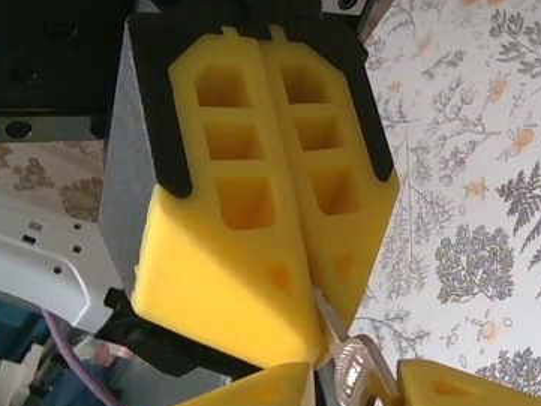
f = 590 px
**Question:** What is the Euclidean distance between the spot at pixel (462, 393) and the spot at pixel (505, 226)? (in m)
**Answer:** 0.276 metres

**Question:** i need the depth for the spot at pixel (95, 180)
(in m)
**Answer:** 0.744 metres

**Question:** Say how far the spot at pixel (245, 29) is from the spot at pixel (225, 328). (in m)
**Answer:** 0.059 metres

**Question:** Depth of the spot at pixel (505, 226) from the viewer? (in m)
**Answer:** 0.329 metres

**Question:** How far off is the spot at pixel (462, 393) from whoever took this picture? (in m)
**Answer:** 0.077 metres

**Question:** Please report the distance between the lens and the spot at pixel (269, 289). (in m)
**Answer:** 0.101 metres

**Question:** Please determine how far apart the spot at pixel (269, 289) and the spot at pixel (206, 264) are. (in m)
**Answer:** 0.011 metres

